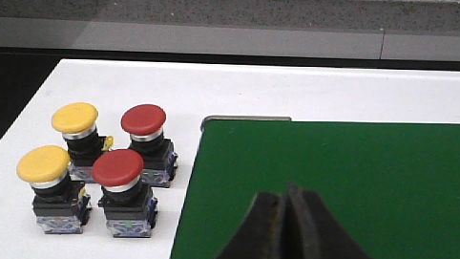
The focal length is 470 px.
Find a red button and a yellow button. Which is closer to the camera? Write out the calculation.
Red button: at (143, 120), depth ≈ 40.3 cm
Yellow button: at (46, 163), depth ≈ 36.3 cm
Depths: 36.3 < 40.3
Answer: yellow button
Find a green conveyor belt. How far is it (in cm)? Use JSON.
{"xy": [445, 202], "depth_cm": 34.2}
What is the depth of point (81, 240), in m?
0.398
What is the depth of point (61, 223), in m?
0.392
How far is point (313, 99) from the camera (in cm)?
54.6
